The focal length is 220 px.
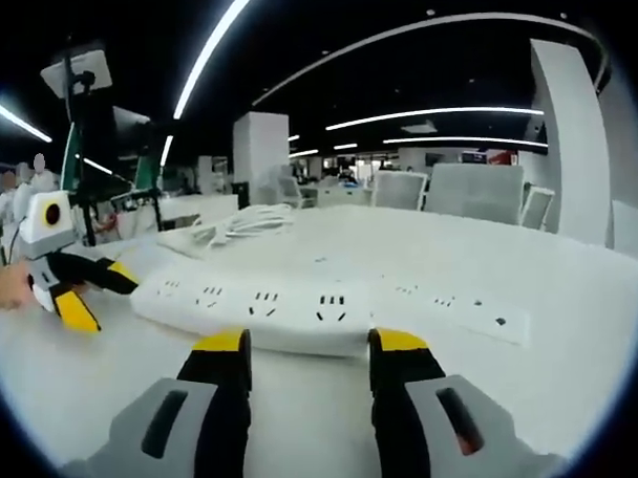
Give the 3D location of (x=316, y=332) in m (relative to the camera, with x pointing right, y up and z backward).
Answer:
(-0.001, -0.056, -0.125)

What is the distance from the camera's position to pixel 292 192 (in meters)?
3.254

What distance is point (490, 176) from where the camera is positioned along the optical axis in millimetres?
657

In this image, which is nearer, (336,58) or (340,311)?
(340,311)

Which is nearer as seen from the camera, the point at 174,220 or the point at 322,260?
the point at 322,260

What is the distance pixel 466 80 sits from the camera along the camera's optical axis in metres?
2.218

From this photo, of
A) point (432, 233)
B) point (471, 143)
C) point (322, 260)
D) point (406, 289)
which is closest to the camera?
point (406, 289)

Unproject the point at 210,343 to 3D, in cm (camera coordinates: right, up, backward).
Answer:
(-4.9, -4.8, -8.5)

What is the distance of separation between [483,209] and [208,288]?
94.1 centimetres

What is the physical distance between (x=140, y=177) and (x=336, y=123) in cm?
437.7

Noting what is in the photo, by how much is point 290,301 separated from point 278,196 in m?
3.748

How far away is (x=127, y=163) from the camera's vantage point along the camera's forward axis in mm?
3436

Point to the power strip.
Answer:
(323, 305)

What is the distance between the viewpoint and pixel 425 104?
3.357 m

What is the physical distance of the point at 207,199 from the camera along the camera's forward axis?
1904 mm

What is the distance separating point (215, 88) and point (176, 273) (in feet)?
14.112

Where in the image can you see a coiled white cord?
(234, 221)

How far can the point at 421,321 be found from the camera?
0.529ft

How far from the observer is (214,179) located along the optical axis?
4.770 m
